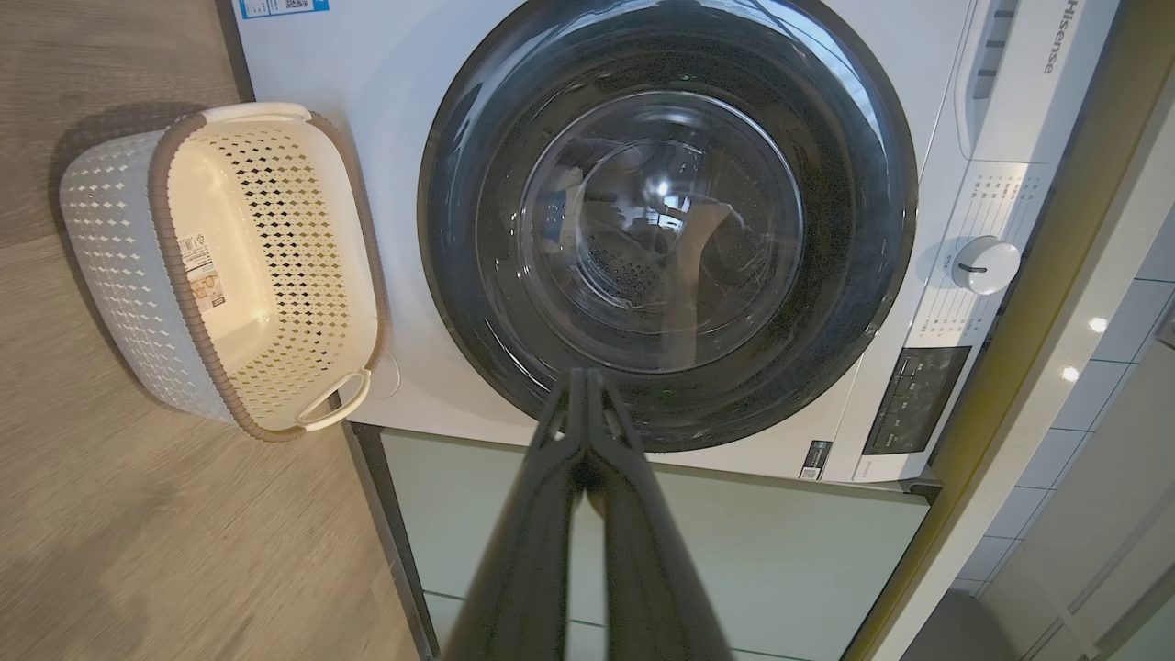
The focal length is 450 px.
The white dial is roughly 2.2 inches across.
